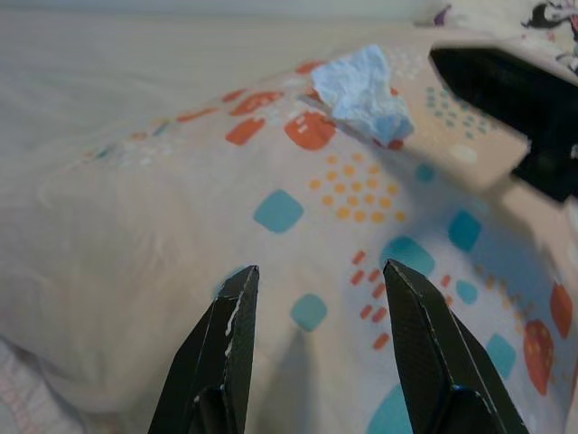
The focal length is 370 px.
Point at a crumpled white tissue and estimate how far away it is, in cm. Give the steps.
Pixel: (363, 89)
Edge pixels: (331, 115), (389, 90)
Size in pixels = √((389 - 331)² + (115 - 90)²) = 63 px
Real size ≈ 4.1 cm
Distance = focal length × real size / size in pixels = 370 × 4.1 / 63 = 24.1 cm
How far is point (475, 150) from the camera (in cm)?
24.4
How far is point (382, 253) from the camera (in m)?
0.18
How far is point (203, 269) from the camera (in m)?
0.18
